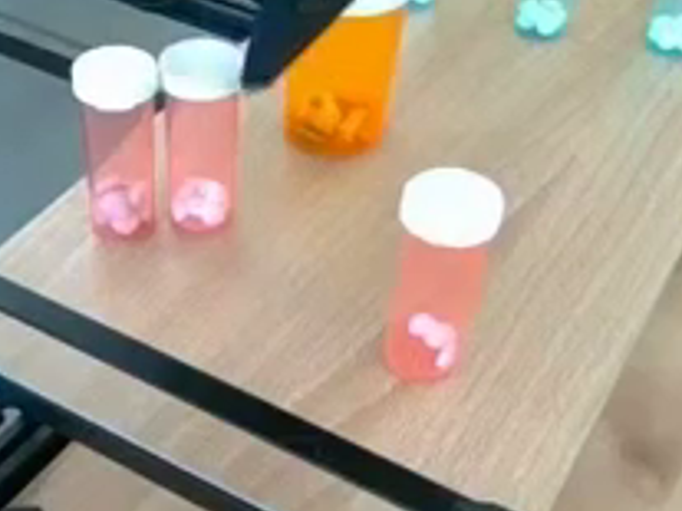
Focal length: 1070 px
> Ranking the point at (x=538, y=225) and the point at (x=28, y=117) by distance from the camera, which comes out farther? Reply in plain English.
Probably the point at (x=28, y=117).
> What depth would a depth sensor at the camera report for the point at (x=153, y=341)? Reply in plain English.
32.5 cm from the camera.
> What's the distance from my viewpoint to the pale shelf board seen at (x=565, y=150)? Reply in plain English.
Approximately 42.7 cm.
